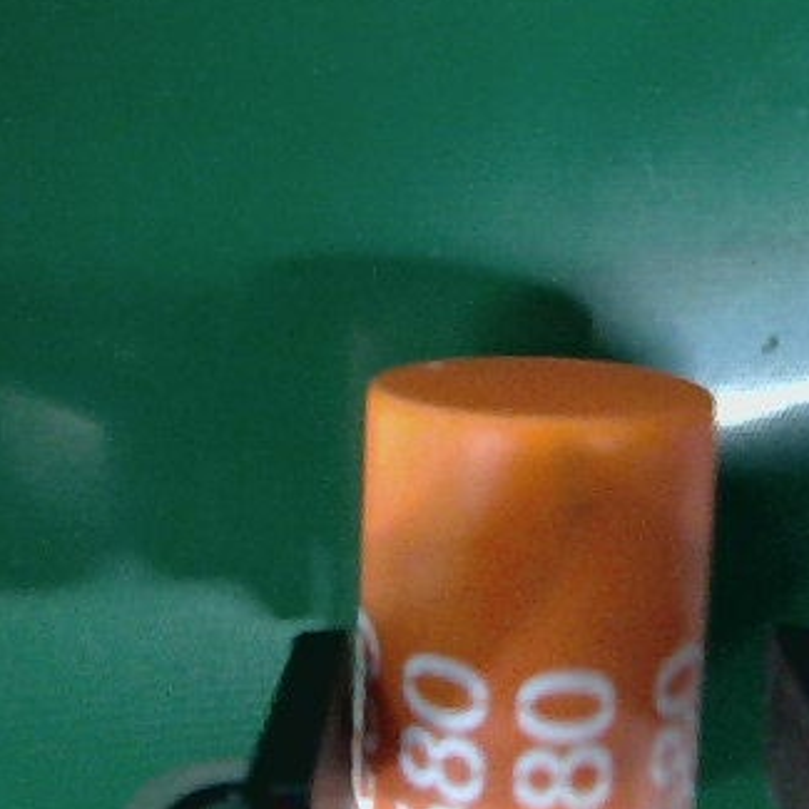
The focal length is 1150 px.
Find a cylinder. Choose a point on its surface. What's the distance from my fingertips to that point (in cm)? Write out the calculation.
Where the fingertips would meet: pixel (568, 679), depth: about 16.0 cm
Cylinder: pixel (536, 486), depth: about 13.1 cm
Ahead = object depth - fingertip depth = 13.1 - 16.0 = -2.9 cm
Right of the fingertips: about -0.6 cm
Down from the fingertips: about -3.3 cm
Distance = sqrt(ahead^2 + right^2 + down^2) = sqrt((-2.9)^2 + (-0.6)^2 + (-3.3)^2) = 4.4 cm
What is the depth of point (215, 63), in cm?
16.4
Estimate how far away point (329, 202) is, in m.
0.169
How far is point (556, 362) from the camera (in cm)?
15.9
